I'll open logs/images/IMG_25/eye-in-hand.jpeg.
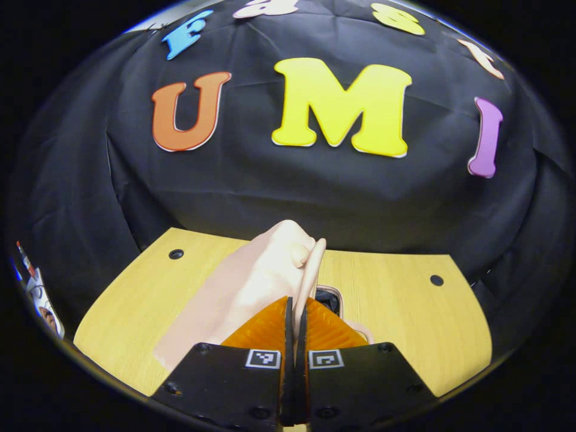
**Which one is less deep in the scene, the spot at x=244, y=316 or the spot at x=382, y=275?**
the spot at x=244, y=316

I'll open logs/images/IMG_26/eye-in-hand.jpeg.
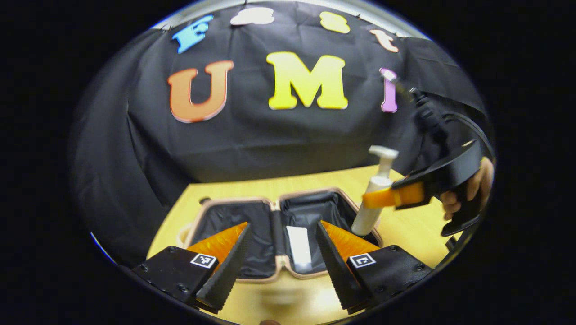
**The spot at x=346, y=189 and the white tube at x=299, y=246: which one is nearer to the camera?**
the white tube at x=299, y=246

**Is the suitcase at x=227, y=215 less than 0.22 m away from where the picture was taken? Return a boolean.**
false

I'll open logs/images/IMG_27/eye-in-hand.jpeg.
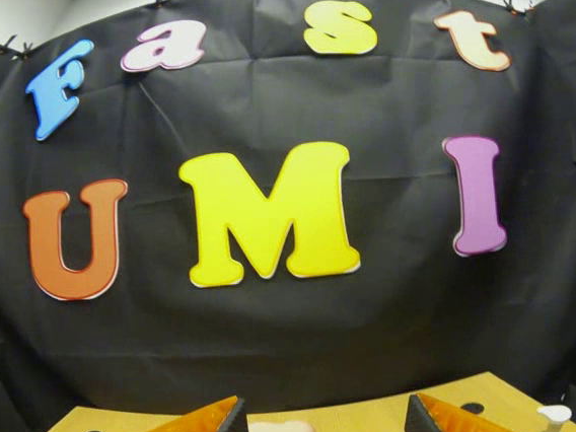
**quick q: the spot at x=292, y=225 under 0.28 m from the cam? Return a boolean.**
false

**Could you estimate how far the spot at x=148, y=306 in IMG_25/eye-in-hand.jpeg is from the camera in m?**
0.347 m

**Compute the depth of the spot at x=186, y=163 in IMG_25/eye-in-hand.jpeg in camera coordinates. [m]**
0.514 m

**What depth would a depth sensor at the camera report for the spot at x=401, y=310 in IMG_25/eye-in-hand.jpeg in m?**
0.367 m

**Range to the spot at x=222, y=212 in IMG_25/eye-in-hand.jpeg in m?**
0.568 m

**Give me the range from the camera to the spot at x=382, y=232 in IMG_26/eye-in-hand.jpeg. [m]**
0.325 m

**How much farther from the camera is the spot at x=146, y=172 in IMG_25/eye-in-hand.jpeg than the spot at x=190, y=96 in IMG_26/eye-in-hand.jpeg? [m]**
0.091 m

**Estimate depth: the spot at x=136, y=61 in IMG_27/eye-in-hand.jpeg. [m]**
0.666 m

